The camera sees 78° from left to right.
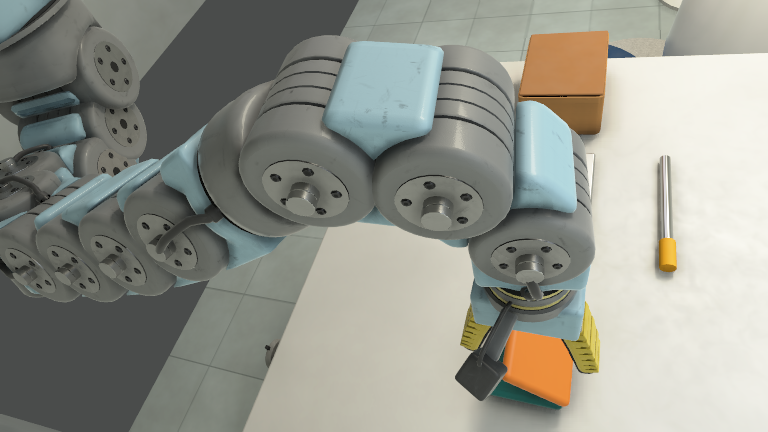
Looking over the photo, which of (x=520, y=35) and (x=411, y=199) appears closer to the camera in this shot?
(x=411, y=199)

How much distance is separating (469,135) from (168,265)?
23.5cm

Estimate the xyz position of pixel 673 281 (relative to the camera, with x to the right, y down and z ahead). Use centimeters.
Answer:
(40.8, 9.2, 67.5)

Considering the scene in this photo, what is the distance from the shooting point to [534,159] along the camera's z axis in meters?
0.238

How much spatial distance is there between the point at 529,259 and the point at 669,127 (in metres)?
0.729

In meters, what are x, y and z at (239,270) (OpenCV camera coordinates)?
(-0.612, 0.231, 2.027)

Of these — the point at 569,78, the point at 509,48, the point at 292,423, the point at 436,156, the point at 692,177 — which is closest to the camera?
the point at 436,156

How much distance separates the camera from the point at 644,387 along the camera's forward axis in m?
0.607

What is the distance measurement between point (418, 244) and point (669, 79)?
56.6 cm

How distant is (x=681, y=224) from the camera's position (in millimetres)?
721

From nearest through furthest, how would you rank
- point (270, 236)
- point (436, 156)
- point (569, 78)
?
1. point (436, 156)
2. point (270, 236)
3. point (569, 78)

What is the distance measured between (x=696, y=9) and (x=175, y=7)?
3.263m

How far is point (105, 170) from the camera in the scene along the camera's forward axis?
572 mm

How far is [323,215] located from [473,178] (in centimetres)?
8.7

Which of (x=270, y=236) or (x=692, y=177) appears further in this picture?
(x=692, y=177)

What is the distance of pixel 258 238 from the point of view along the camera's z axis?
0.985 ft

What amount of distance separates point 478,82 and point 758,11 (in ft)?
5.367

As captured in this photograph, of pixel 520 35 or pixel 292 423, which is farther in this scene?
pixel 520 35

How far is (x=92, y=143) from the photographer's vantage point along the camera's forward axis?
0.564m

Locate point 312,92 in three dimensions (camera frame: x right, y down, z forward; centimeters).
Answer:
(-3.5, -6.1, 23.5)

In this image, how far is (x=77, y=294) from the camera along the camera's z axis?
434 millimetres

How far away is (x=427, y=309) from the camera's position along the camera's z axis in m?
0.749

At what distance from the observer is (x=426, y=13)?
9.158ft
